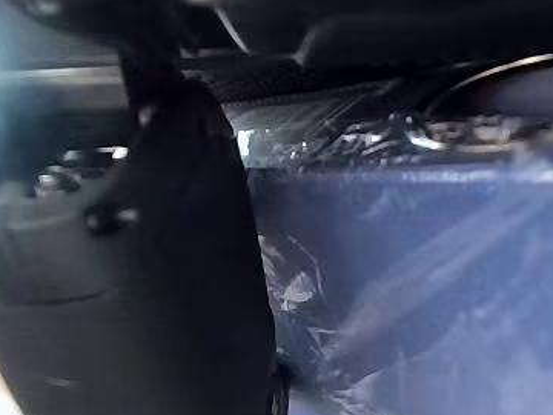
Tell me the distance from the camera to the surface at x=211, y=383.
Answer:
Approximately 0.063 meters
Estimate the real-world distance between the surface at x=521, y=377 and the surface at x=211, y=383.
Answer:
Approximately 0.042 meters
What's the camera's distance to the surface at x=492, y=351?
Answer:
Approximately 0.061 meters
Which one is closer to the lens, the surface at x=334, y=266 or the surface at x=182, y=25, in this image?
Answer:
The surface at x=182, y=25
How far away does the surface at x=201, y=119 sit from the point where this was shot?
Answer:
Approximately 0.054 meters
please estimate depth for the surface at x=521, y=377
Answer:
Approximately 0.060 meters
